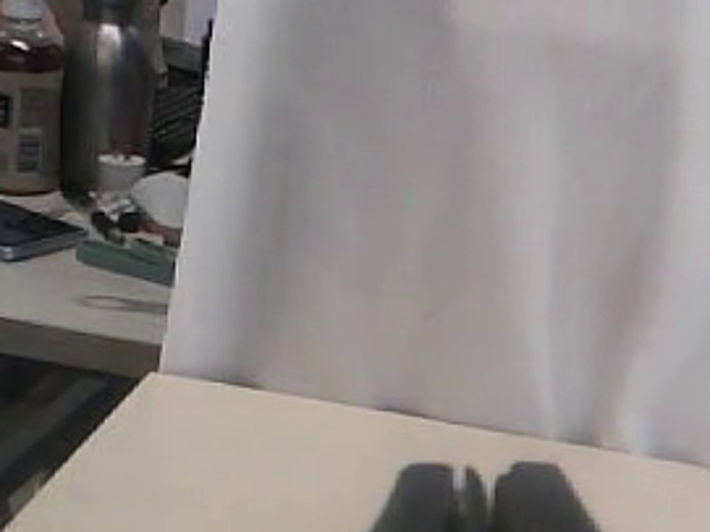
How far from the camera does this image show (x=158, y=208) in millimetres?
1026

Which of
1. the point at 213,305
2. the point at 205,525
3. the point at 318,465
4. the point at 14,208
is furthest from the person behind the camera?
the point at 14,208

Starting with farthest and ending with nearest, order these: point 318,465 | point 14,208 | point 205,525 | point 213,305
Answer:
point 14,208
point 213,305
point 318,465
point 205,525

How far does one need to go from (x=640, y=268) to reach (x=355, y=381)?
173 millimetres

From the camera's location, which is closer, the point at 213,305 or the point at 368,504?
the point at 368,504

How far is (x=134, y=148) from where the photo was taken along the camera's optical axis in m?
1.122

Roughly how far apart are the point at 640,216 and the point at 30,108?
0.607 m

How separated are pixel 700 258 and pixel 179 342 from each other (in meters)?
0.294

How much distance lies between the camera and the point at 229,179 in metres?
0.703

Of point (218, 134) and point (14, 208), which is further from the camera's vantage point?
point (14, 208)

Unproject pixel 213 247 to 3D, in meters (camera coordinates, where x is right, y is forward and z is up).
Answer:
(-0.076, 0.718, 0.010)

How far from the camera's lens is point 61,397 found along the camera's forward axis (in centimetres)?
108.9

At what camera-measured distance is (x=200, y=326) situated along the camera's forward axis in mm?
734

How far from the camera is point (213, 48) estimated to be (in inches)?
26.85

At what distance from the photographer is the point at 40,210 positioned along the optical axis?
1.045 meters

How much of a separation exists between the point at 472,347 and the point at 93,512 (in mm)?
216

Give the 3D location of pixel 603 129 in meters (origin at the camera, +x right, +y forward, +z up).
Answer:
(0.125, 0.639, 0.069)

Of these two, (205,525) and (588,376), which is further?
(588,376)

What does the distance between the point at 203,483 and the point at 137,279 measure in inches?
12.45

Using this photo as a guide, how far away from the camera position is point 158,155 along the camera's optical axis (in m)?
1.179

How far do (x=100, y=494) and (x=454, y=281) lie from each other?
208 mm

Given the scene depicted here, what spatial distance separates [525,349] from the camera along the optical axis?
687 mm

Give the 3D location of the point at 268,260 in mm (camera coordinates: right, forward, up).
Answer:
(-47, 712, 3)
